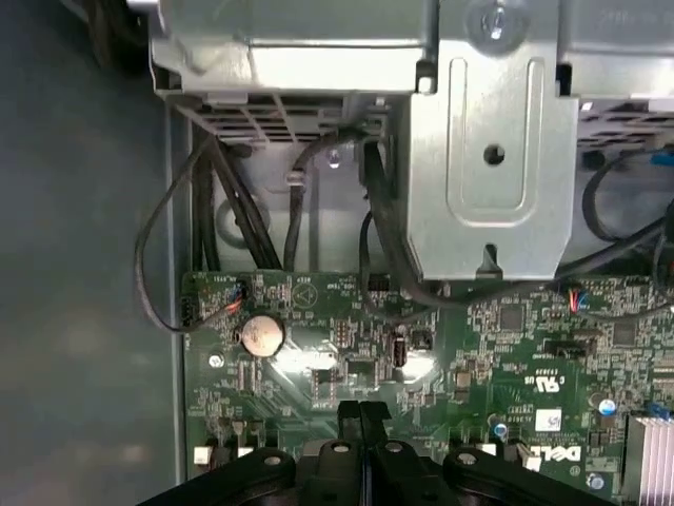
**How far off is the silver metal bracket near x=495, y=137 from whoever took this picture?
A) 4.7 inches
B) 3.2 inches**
A)

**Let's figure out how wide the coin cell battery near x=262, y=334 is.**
0.8 inches.

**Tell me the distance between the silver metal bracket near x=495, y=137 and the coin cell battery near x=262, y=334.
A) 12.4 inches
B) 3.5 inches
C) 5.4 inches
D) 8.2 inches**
C)

